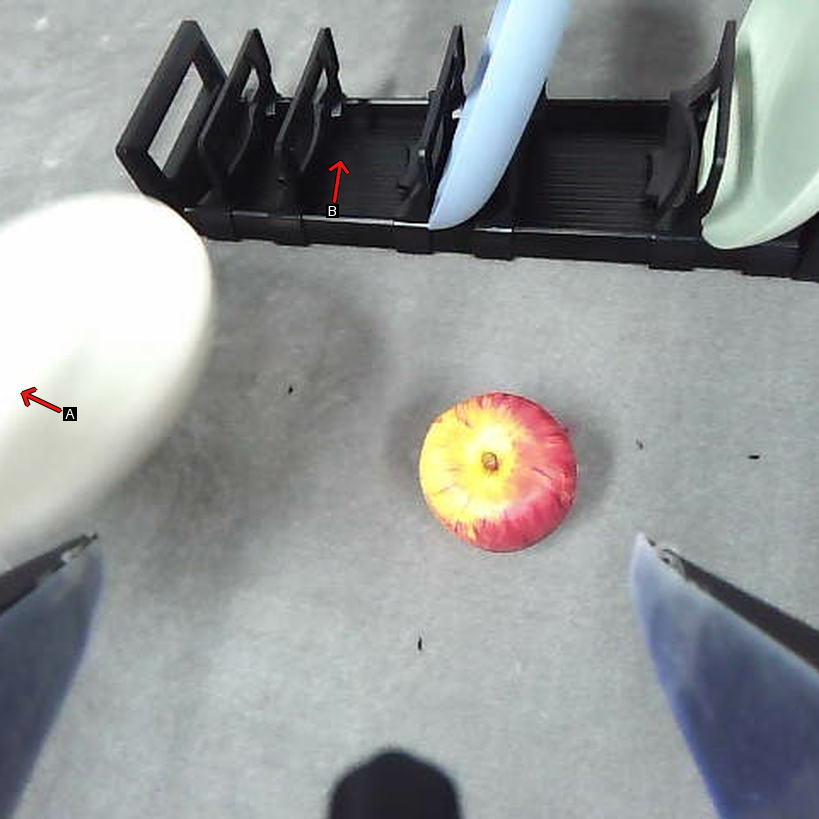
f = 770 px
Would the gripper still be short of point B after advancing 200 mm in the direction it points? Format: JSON {"value": true}
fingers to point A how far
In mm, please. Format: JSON {"value_mm": 273}
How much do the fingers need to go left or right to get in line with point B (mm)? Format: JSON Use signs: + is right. {"right_mm": -29}
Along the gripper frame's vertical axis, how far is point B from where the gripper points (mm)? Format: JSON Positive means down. {"down_mm": -38}
